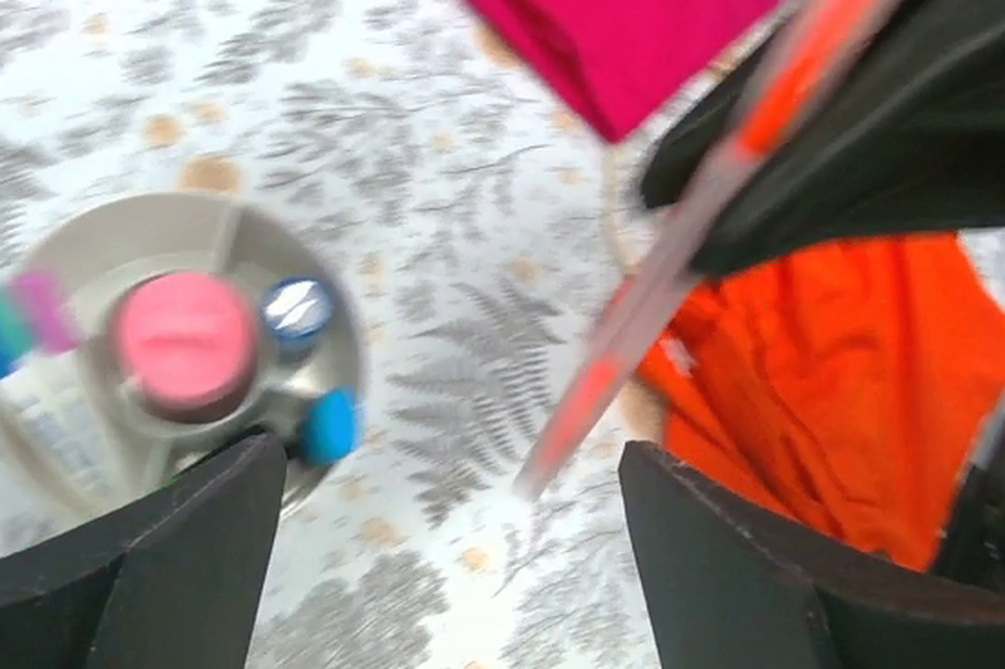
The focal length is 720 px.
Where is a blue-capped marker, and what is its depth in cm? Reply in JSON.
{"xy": [329, 426], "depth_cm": 26.2}
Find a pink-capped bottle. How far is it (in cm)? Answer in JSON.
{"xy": [183, 344], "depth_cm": 22.6}
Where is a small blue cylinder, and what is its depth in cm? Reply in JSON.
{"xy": [298, 307], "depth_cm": 30.9}
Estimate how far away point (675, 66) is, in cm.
50.6
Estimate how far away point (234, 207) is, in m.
0.31
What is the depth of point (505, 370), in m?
0.44
